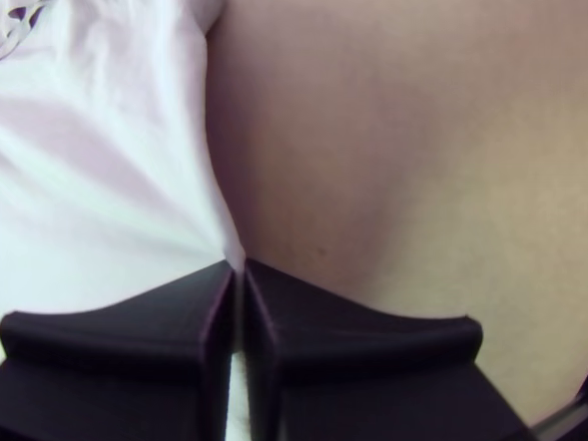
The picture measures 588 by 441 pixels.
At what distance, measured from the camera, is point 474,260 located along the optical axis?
0.14m

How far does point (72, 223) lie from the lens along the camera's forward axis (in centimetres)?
17.8

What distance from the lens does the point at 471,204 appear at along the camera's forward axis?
132 mm

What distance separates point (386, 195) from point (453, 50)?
2.75 inches

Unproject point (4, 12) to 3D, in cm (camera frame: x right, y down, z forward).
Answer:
(-22.5, -16.1, 15.9)

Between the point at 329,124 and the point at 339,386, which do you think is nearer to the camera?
the point at 339,386

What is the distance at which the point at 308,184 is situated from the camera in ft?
0.49

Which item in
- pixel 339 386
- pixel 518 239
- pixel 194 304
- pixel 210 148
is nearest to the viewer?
pixel 339 386

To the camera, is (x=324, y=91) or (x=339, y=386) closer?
(x=339, y=386)

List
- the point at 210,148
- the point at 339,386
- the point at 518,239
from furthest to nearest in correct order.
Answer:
the point at 210,148, the point at 518,239, the point at 339,386

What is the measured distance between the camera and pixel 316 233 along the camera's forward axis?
0.498ft

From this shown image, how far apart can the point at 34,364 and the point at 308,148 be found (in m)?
0.13

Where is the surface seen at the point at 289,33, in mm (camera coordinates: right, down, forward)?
(0, -84, 140)

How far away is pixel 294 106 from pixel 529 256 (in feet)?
0.42

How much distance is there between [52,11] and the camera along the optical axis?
0.15m

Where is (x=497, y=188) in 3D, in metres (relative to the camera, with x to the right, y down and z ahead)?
(0.088, -0.011, 0.128)

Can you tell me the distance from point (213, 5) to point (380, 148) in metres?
0.10

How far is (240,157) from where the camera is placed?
155mm

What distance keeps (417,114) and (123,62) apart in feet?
0.48

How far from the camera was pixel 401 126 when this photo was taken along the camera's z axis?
135mm

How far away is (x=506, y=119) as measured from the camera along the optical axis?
0.12 meters

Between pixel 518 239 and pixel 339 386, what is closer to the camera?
pixel 339 386
